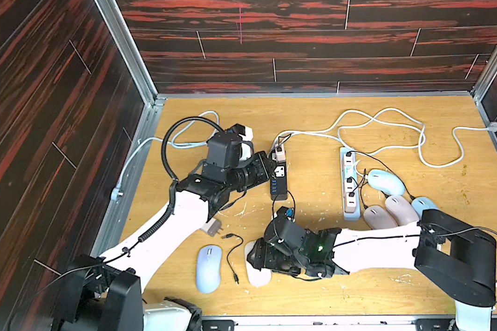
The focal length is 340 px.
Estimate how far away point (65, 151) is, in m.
0.82
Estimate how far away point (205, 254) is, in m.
0.85
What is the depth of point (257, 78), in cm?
119.1
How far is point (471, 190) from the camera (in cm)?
98.7
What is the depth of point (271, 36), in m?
1.06
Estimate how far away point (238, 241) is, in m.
0.90
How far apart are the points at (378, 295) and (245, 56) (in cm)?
79.0
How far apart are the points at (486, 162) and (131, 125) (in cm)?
114.4
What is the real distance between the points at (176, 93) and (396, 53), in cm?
78.3
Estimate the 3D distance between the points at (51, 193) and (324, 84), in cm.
85.0
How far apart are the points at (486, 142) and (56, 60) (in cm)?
122.6
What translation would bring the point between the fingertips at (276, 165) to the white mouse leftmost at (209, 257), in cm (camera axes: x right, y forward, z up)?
-16.5, -1.1, -22.5
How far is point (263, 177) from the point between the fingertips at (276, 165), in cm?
10.8
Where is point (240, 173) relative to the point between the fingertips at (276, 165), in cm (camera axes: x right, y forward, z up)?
-6.7, -13.6, -0.3
